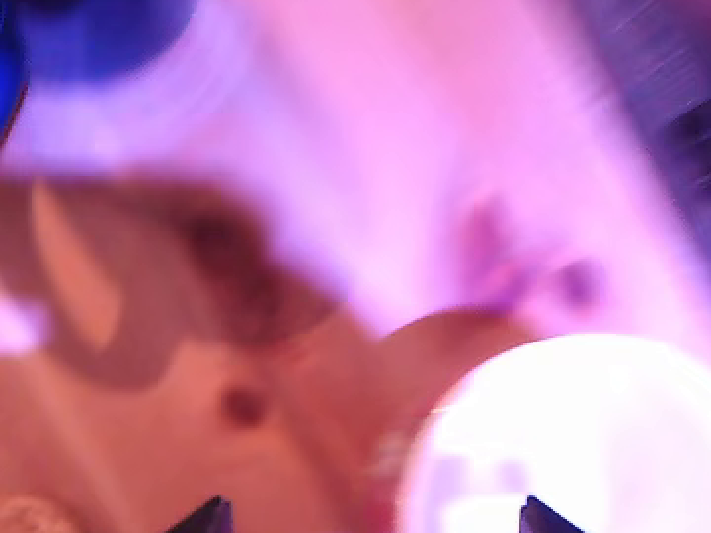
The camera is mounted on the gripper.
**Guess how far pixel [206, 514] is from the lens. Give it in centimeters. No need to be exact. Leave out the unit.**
12

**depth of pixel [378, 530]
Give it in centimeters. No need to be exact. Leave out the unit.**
26

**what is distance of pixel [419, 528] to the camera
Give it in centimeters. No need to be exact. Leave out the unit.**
18

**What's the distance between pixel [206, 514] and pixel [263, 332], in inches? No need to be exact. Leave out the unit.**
6

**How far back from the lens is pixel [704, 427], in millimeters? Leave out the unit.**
197

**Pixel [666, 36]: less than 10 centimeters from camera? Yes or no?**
no

